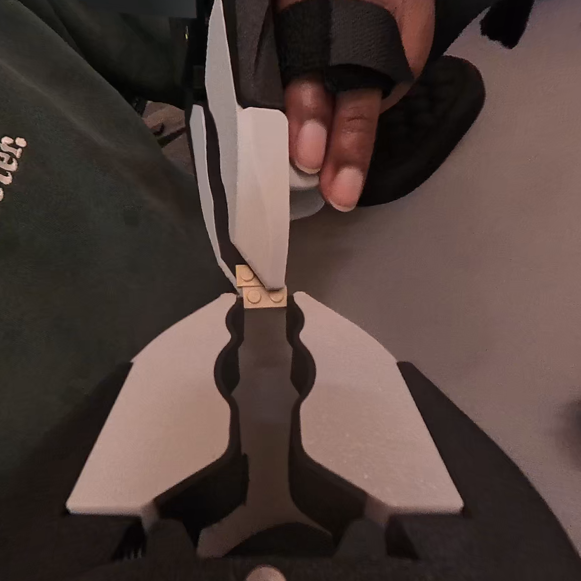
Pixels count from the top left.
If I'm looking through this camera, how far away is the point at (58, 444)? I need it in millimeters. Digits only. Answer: 68
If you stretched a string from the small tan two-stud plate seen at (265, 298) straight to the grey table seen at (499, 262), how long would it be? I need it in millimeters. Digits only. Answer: 145
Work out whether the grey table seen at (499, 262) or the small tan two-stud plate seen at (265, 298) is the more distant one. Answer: grey table
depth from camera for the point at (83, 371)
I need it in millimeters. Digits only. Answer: 216
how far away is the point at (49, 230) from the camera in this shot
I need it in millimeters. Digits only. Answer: 216
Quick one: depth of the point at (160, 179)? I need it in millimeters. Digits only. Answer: 303
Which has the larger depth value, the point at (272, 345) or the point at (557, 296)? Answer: point at (272, 345)
